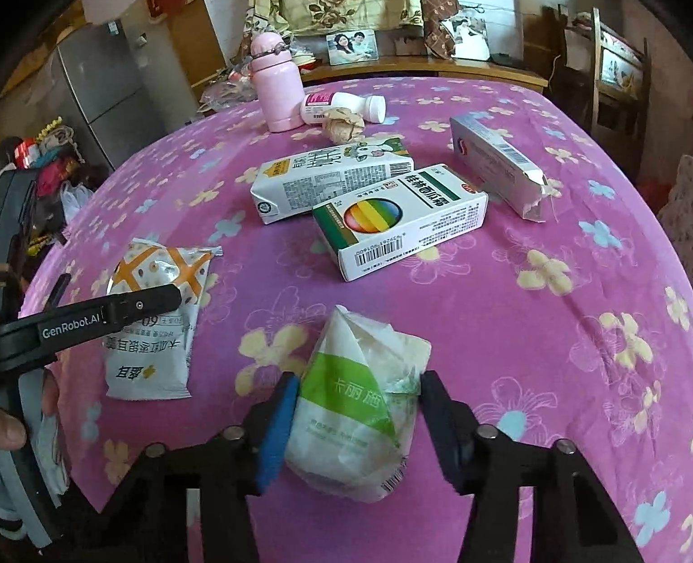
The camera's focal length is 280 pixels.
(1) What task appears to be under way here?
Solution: A gripper seems to be picking up or putting down a packet on a table.
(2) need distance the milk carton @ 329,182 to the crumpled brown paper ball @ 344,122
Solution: roughly 12.9 cm
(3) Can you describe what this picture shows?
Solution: A gripper's jaws are around a white-and-green packet on a purple flowered tablecloth, with boxes, a pouch, bottles and other items around it.
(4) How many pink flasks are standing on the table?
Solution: Just one
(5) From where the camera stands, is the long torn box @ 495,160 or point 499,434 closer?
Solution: point 499,434
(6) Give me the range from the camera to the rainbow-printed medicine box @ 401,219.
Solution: roughly 15.2 cm
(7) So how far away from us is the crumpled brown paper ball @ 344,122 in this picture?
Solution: roughly 26.7 cm
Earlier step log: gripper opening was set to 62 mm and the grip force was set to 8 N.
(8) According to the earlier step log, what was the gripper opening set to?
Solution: The gripper opening was set to 62 mm.
